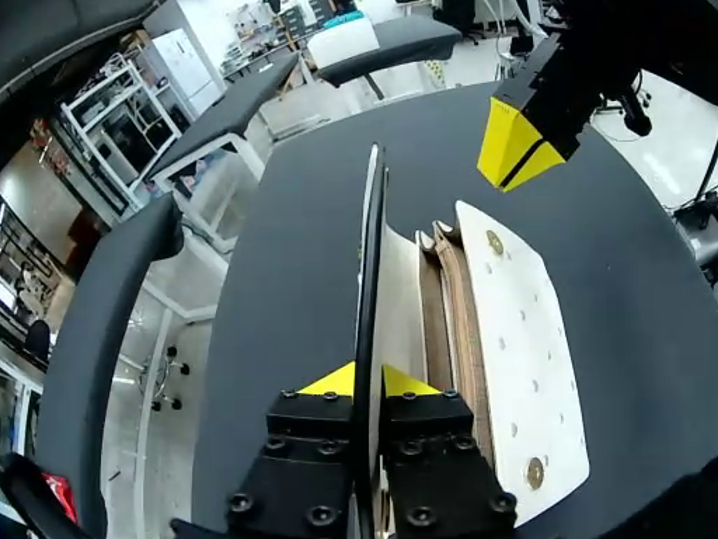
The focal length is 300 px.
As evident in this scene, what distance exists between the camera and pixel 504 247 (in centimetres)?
19.5

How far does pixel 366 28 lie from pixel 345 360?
1.484 meters

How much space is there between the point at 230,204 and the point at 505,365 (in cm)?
261.6

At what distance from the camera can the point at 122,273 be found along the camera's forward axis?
2.325 feet

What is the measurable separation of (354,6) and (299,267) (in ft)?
14.578

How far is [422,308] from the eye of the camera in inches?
6.75

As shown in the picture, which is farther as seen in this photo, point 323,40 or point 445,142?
point 323,40

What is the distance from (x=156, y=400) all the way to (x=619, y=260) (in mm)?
2007

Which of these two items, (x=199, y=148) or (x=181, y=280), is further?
(x=181, y=280)

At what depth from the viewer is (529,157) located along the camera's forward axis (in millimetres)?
121

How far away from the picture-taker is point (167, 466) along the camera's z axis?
3.472 feet

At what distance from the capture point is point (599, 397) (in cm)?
18.8

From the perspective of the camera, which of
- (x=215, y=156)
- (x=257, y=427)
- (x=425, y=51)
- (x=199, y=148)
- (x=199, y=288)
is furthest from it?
(x=215, y=156)

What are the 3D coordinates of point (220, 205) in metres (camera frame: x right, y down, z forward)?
(-1.199, -0.544, 2.336)

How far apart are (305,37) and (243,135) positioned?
351.7 centimetres

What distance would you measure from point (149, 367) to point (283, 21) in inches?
186.75

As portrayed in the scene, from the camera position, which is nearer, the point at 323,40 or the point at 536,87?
the point at 536,87

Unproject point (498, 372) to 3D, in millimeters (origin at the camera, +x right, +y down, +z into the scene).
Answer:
(70, 53, 132)

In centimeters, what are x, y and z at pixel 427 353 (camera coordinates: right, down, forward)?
(3.7, 4.6, 15.8)

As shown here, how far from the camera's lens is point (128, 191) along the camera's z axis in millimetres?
2175

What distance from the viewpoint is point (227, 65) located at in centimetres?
369.3

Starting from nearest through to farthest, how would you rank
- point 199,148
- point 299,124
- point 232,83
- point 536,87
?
point 536,87
point 199,148
point 299,124
point 232,83

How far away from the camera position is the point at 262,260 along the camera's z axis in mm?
468
